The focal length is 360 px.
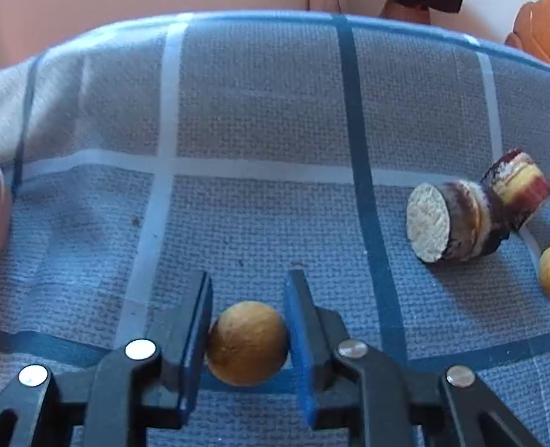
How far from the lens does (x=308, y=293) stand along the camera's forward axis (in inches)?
4.19

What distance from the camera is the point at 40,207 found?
0.17 meters

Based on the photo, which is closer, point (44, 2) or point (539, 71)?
point (539, 71)

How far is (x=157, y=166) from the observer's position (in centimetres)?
17.8

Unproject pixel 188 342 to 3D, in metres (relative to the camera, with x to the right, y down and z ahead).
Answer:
(-0.021, 0.030, 0.084)

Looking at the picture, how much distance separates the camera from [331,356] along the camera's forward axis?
81mm

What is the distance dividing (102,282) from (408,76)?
20.3cm

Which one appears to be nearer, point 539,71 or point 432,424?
point 432,424

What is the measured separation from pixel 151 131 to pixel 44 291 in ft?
0.33

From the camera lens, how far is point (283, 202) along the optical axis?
0.18m

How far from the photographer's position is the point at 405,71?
19.8 cm

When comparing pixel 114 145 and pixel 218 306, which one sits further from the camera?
pixel 114 145

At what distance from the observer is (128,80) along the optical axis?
0.592 feet

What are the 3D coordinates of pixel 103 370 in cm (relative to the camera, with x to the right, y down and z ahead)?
(-3.7, 3.4, 6.9)

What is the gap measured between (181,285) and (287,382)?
0.192ft

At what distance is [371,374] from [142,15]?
124.7 centimetres

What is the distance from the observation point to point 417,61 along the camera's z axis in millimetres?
198

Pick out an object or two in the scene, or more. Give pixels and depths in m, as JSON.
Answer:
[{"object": "small round tan fruit", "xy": [247, 343], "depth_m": 0.105}]
